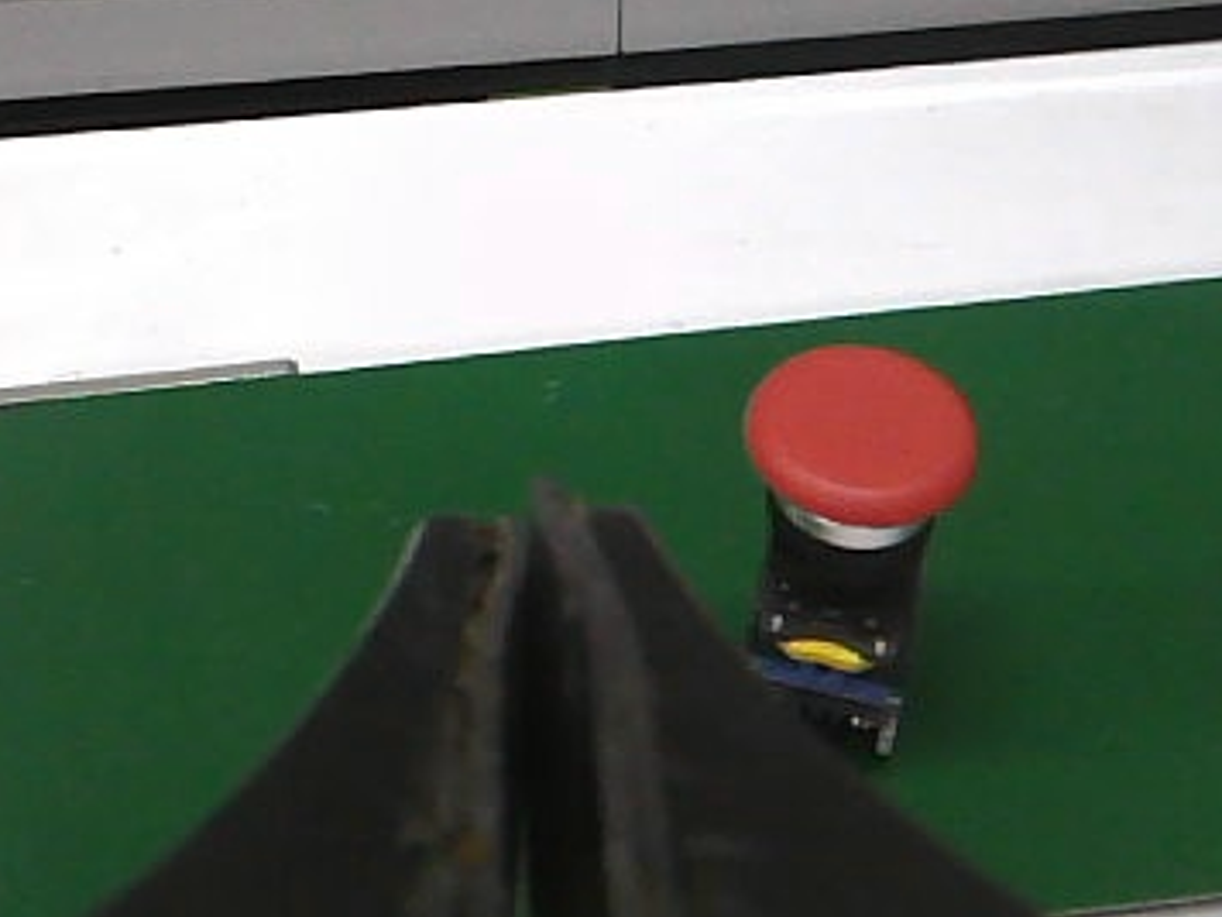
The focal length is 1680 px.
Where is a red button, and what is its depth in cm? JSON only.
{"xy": [863, 434], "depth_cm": 28.3}
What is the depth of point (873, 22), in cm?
58.9
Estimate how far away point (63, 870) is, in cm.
30.7
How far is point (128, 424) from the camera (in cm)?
38.6
